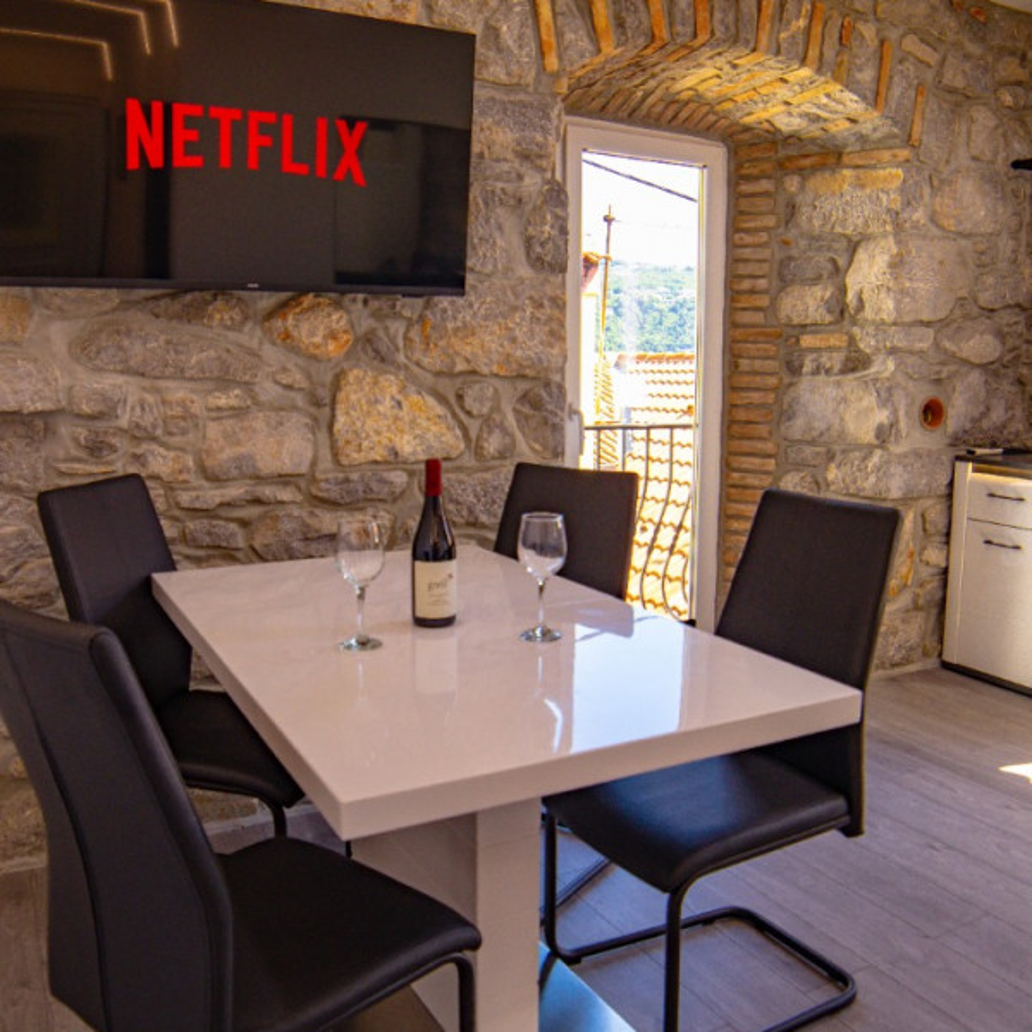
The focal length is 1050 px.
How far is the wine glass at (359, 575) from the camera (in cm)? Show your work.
Endpoints: (360, 515), (360, 651)
True size ≈ 21.9 cm
Size in pixels = 651 - 515 = 136 px
Depth = focal length × true size / size in pixels = 1050 × 21.9 / 136 = 169.1 cm
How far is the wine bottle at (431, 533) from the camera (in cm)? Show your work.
Endpoints: (434, 458), (434, 628)
True size ≈ 29.3 cm
Size in pixels = 628 - 458 = 170 px
Depth = focal length × true size / size in pixels = 1050 × 29.3 / 170 = 181.0 cm
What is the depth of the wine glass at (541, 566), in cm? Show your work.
Endpoints: (541, 512), (541, 642)
True size ≈ 21.9 cm
Size in pixels = 642 - 512 = 130 px
Depth = focal length × true size / size in pixels = 1050 × 21.9 / 130 = 176.9 cm
